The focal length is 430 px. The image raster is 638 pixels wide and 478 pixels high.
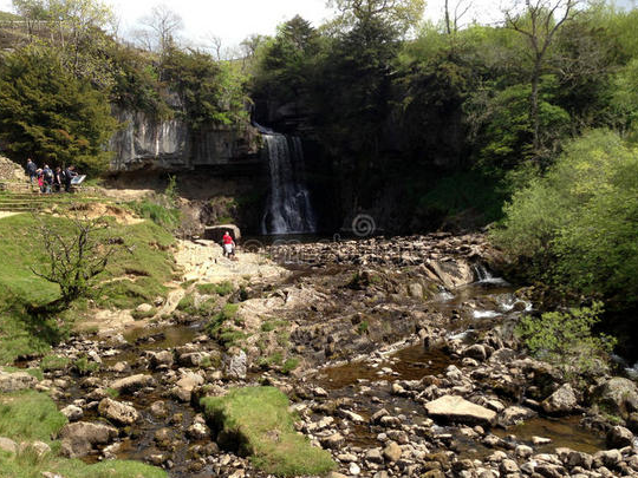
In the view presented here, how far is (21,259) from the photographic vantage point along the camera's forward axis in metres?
18.3

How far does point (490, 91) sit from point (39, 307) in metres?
36.9

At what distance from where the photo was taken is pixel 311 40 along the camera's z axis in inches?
2099

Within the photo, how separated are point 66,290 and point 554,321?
15.6 meters

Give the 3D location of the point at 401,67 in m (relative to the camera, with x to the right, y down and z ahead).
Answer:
(8.06, -16.88, 42.70)

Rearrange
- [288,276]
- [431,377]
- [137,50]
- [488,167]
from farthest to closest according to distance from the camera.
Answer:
[137,50] → [488,167] → [288,276] → [431,377]

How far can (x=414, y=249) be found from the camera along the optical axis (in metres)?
28.6

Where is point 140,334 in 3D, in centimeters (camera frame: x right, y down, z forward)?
(-685, 366, 1628)

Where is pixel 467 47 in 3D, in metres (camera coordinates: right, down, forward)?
(13.57, -17.55, 39.93)

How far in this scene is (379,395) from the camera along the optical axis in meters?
11.9

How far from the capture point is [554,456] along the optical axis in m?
8.85

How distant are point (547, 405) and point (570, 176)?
14.7m

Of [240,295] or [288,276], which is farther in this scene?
[288,276]

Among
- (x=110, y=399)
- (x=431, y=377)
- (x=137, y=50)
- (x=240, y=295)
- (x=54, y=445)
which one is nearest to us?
(x=54, y=445)

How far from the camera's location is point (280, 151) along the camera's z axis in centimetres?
4939

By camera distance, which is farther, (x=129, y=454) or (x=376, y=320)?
(x=376, y=320)

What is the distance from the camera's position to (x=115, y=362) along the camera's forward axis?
13.6m

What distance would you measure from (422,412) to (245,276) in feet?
46.9

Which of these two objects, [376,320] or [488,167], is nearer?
[376,320]

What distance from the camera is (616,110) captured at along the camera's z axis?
1152 inches

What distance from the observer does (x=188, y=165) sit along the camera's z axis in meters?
45.4

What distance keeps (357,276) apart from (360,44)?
104ft

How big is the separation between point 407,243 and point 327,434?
2254 centimetres
